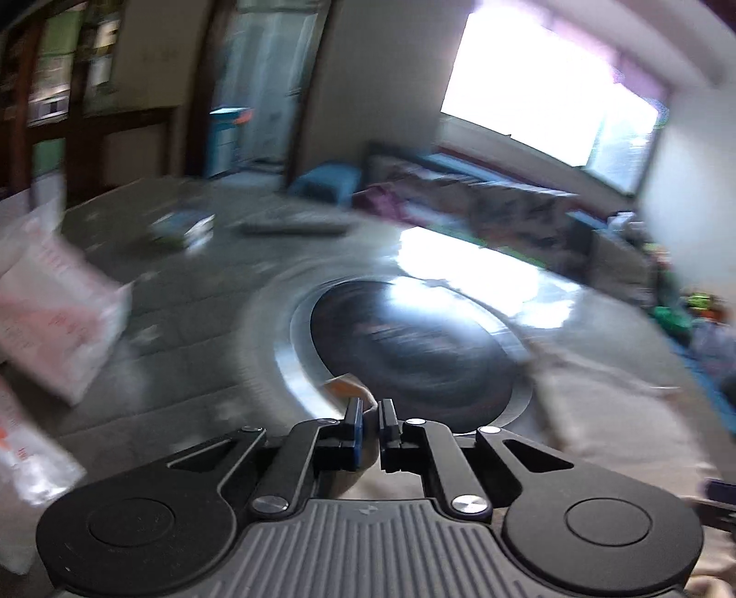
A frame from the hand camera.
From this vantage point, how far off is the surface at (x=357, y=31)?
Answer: Depth: 141.3 cm.
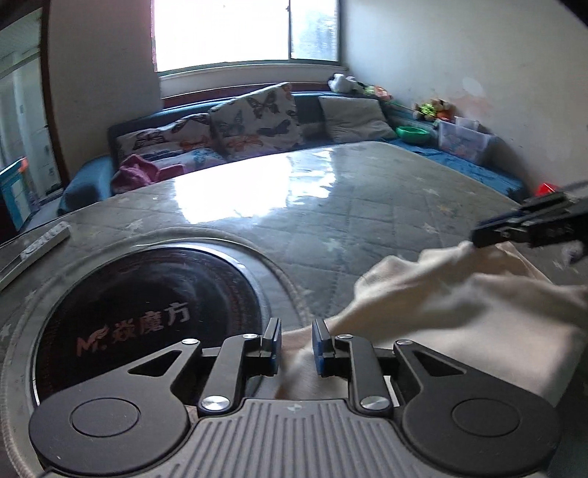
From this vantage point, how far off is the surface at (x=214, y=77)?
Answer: Depth: 201.8 cm.
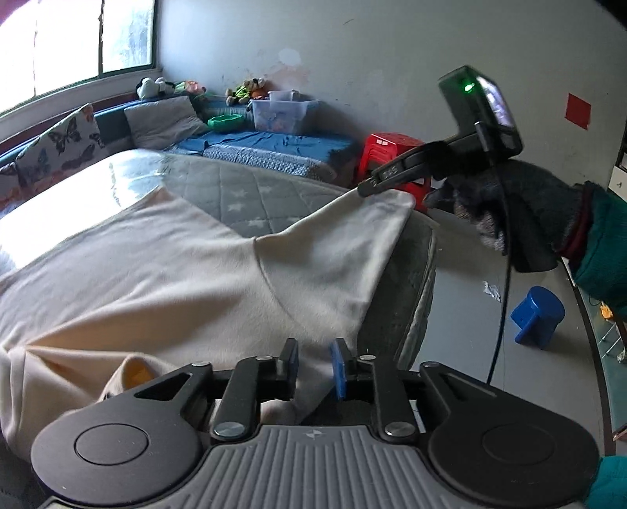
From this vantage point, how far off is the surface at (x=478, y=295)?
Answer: Depth: 130.5 cm.
